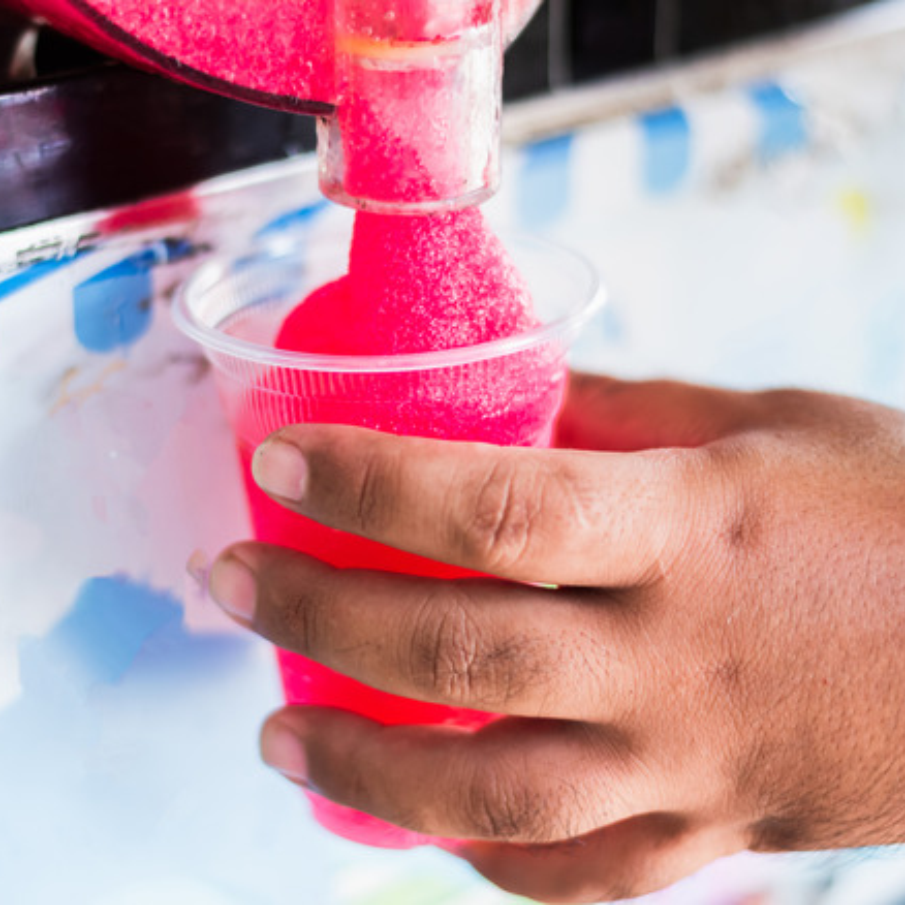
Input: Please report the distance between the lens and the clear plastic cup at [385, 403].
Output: About 44 cm from the camera.
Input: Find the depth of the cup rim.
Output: 43 cm from the camera.
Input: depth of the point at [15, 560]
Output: About 49 cm from the camera.
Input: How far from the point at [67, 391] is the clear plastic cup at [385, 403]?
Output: Roughly 8 cm.
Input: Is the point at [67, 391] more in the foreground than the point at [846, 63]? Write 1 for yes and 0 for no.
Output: 1
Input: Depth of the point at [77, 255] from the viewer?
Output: Roughly 48 cm from the viewpoint.
